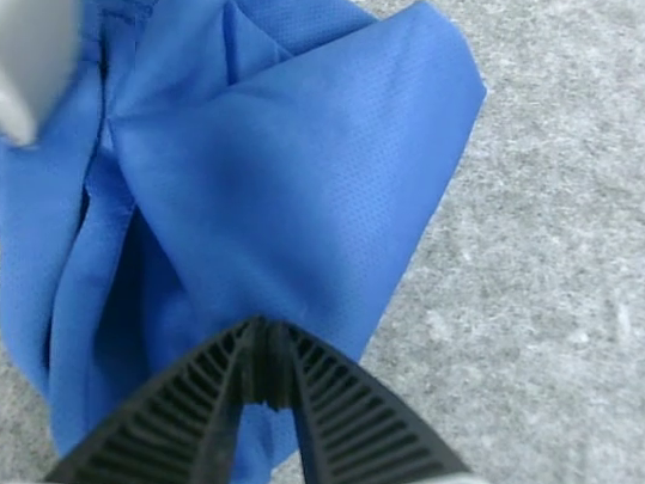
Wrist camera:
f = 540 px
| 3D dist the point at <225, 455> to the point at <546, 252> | 0.120 meters. |
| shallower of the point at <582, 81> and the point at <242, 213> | The point at <242, 213>. |
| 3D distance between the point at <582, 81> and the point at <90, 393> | 0.188 meters. |
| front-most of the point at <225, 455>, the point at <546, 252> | The point at <225, 455>. |
